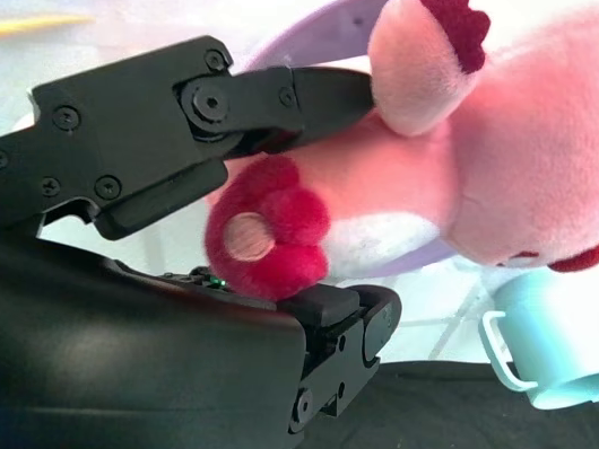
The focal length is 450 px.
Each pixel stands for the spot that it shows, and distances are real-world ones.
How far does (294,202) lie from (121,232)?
0.041 meters

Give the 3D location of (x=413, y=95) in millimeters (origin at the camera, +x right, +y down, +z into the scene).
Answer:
(23, -26, 90)

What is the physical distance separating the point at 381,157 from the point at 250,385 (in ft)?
0.218

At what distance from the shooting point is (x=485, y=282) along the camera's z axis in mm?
398

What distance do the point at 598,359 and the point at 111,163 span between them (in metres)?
0.383

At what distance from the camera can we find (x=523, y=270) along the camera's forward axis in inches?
15.32

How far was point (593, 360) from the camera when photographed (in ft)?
1.084

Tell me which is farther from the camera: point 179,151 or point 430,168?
point 430,168

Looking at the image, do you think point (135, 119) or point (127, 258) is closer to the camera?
point (135, 119)

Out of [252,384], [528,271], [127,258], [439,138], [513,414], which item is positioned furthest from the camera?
[513,414]

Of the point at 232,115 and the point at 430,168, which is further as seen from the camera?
the point at 430,168

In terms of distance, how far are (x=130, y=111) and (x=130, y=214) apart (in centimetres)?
1.8

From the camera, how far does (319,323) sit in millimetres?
116

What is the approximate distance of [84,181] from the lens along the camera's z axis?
7.1 cm

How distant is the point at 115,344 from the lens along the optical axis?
0.192ft

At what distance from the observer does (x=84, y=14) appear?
0.189m

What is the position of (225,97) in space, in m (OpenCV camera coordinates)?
(-0.014, -0.024, 0.084)

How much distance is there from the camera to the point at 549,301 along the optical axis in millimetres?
370

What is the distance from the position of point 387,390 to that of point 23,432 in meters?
0.841

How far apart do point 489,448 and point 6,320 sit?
3.053 feet

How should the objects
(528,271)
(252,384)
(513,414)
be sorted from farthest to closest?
(513,414), (528,271), (252,384)

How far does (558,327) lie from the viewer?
13.81 inches

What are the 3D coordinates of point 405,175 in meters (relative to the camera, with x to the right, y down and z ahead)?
(0.028, -0.013, 0.118)
